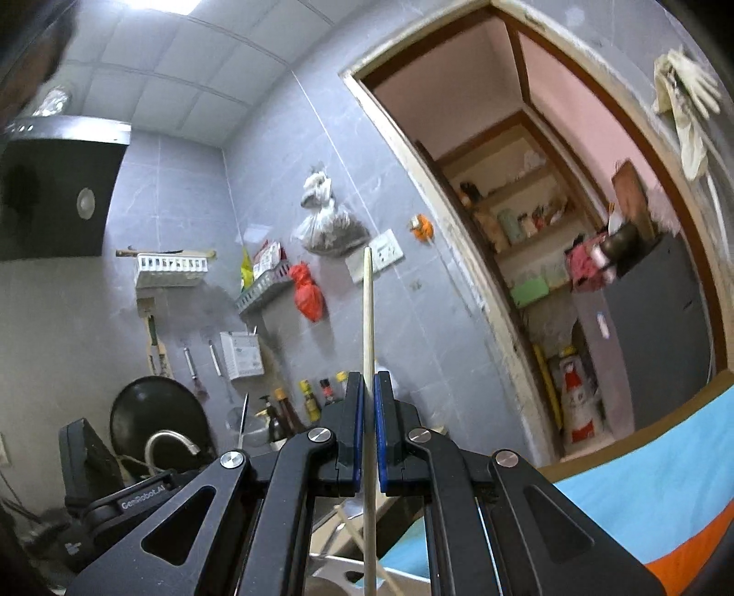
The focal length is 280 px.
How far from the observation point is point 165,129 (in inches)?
36.25

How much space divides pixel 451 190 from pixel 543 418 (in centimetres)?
127.3

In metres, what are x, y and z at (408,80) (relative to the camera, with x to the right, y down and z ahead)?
(0.262, -1.359, 1.272)

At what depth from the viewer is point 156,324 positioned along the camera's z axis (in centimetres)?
70.1

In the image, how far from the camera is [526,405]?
0.585 meters

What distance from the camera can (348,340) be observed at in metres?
0.846

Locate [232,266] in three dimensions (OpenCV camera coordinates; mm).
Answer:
(-531, -161, 1045)

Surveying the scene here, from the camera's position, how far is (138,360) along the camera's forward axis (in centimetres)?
61.0

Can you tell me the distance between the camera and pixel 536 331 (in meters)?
1.592

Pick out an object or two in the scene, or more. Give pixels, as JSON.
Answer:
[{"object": "chopstick", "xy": [367, 321]}, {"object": "cloth", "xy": [665, 495]}]

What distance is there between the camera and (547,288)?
1.483m

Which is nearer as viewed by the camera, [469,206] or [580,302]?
[580,302]

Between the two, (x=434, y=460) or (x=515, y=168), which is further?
(x=515, y=168)

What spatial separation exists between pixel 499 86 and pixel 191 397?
2528 mm

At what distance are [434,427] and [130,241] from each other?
114.0cm

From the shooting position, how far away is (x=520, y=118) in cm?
145.8

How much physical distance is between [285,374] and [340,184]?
692 millimetres

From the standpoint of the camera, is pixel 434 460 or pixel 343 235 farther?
pixel 343 235
